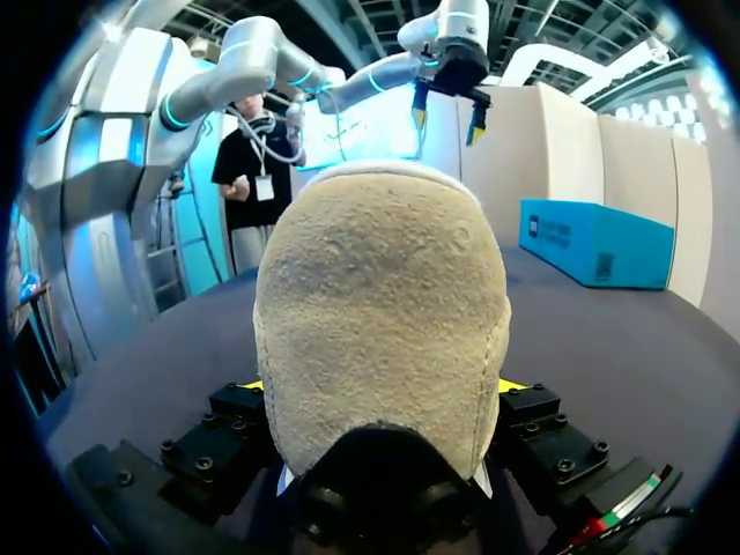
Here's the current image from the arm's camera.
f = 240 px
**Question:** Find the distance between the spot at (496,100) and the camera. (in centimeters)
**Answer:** approx. 130.2 centimeters

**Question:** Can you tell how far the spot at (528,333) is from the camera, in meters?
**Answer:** approx. 0.207 meters

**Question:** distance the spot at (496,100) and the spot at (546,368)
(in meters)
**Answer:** approx. 1.984 meters

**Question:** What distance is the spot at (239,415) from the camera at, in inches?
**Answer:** approx. 2.5 inches

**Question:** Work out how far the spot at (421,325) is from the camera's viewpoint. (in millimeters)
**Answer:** approx. 54 millimeters

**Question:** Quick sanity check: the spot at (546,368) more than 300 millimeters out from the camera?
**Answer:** no

